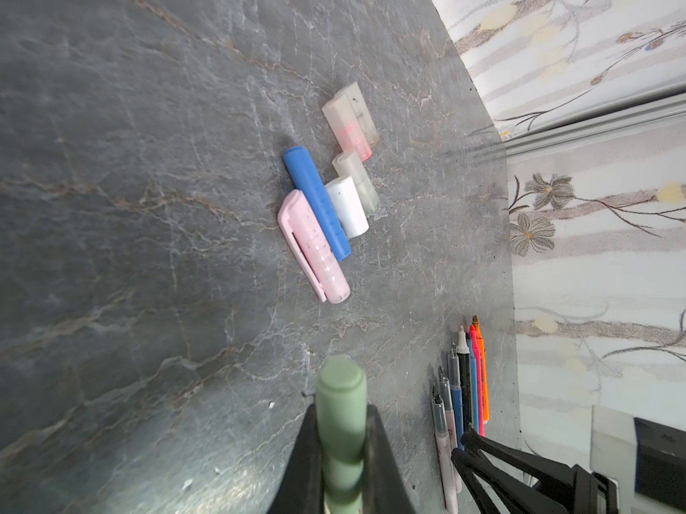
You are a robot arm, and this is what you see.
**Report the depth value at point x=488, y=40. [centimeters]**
Estimated at 43 centimeters.

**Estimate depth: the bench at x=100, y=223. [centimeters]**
That's 8 centimeters.

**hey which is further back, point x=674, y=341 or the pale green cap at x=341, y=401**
Farther: point x=674, y=341

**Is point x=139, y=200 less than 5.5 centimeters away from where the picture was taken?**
Nope

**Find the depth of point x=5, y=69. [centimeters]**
7 centimeters or so.

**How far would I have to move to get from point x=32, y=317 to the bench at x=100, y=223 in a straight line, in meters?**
About 0.03 meters apart.

